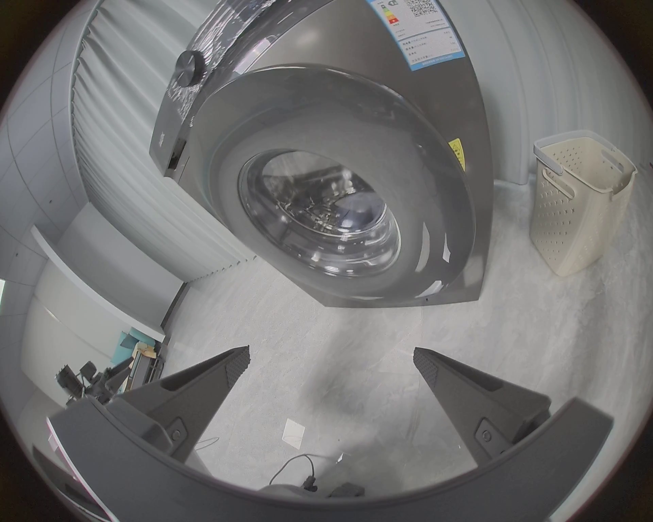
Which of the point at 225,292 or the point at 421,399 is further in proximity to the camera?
the point at 225,292

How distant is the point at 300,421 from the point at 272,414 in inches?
6.35

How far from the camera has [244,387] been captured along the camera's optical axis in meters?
0.759

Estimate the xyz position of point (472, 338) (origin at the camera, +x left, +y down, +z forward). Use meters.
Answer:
(-0.430, 0.232, 0.401)

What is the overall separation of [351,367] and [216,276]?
87.61 inches

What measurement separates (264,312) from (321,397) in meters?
0.645

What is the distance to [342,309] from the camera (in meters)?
0.743

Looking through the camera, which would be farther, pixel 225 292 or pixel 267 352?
pixel 225 292

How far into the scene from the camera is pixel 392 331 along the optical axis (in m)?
0.563

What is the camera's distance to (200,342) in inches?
53.32

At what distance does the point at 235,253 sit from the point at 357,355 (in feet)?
5.058

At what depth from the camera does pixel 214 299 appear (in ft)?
5.597

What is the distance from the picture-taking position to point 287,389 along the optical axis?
63.3cm

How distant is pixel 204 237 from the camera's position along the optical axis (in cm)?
153.9

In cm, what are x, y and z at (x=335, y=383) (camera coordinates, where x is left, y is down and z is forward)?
(-3.2, 44.5, 55.4)

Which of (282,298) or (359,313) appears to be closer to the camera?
(359,313)

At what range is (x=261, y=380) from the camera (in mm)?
735
